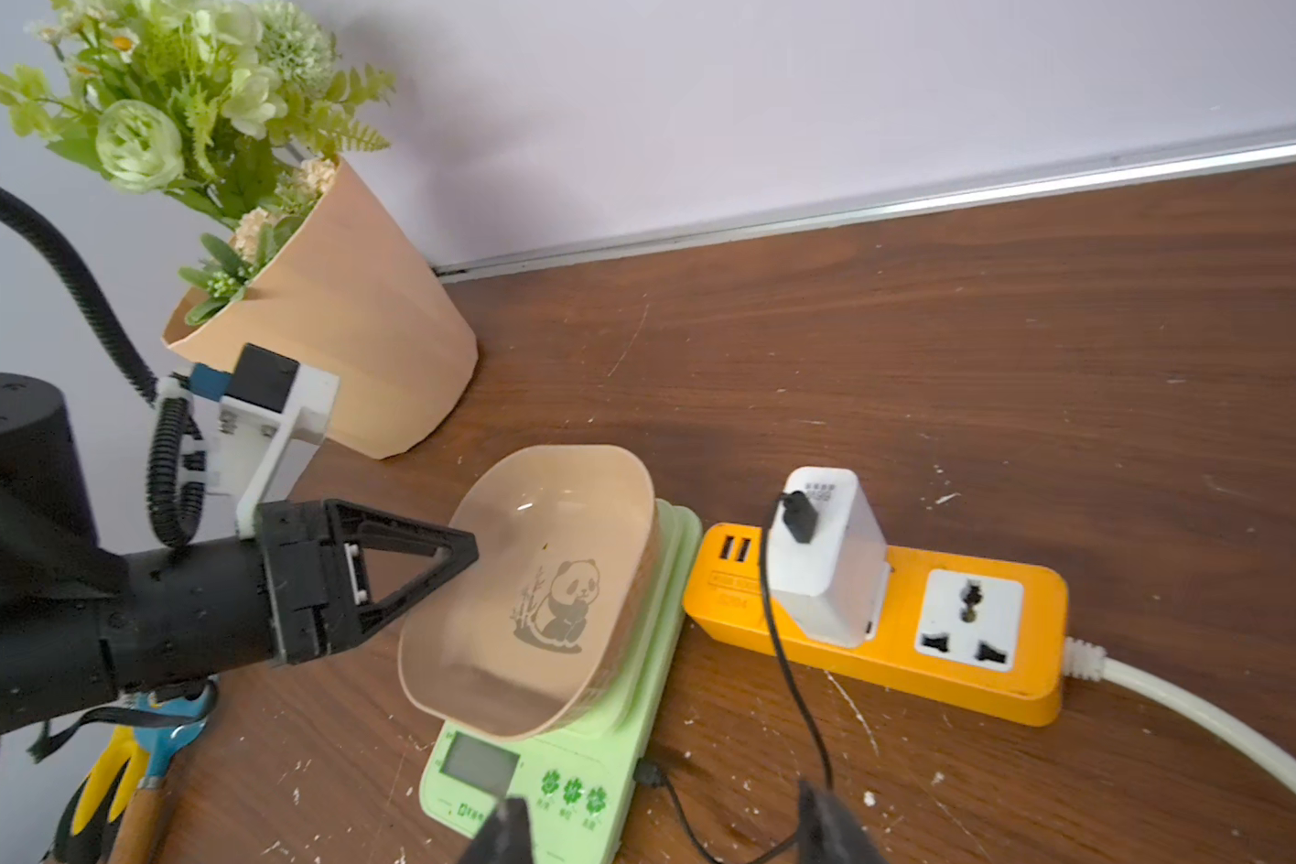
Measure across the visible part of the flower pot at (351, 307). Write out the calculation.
Actual span ≈ 17.8 cm
Opposite edges: (267, 266), (414, 443)
Apparent span = √((414 − 267)² + (443 − 266)²) = 230 px
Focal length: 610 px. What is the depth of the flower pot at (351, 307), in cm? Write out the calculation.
Depth = focal length × actual span / apparent span = 610 × 17.8 / 230 = 47.2 cm
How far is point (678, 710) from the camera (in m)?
0.309
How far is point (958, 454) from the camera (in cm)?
30.4
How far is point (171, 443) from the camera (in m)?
0.251
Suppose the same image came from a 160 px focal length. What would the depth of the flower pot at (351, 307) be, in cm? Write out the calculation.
Depth = focal length × actual span / apparent span = 160 × 17.8 / 230 = 12.4 cm
